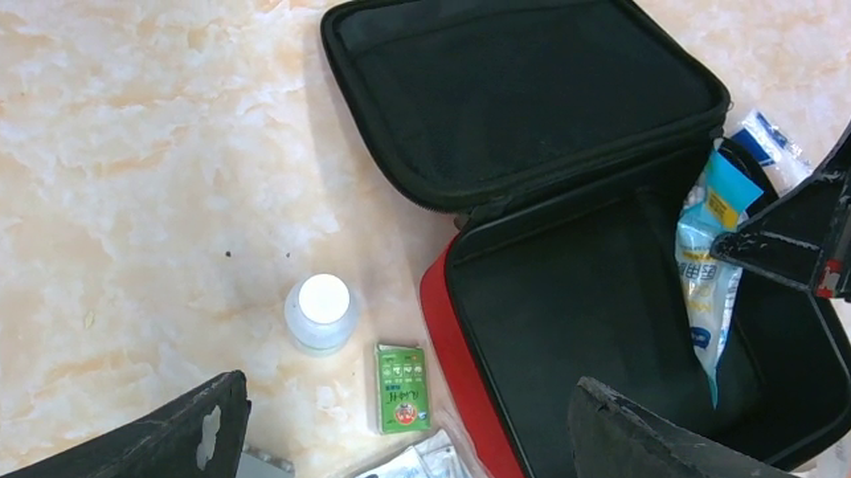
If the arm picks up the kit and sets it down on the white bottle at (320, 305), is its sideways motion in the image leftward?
yes
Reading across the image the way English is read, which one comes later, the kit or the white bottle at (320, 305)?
the kit
